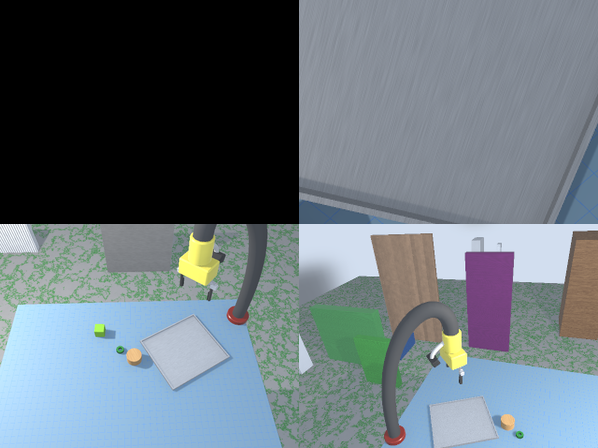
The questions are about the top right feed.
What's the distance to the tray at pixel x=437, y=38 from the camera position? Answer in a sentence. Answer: From the viewpoint of this photo, the tray at pixel x=437, y=38 is 38.6 centimeters away.
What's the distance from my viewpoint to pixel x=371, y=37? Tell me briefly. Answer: Pixel x=371, y=37 has a depth from the camera of 38.2 centimeters.
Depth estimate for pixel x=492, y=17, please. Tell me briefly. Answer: The picture puts pixel x=492, y=17 at a depth of 38.4 centimeters.
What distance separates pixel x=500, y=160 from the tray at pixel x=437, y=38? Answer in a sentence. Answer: The actual distance between pixel x=500, y=160 and the tray at pixel x=437, y=38 is close to 9.5 centimeters.
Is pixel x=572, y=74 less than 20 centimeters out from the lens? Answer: no
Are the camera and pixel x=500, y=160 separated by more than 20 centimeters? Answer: yes
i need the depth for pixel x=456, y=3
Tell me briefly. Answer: Pixel x=456, y=3 has a depth from the camera of 37.9 centimeters.
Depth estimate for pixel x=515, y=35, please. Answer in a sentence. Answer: The distance from the camera to pixel x=515, y=35 comes out to 38.9 centimeters.
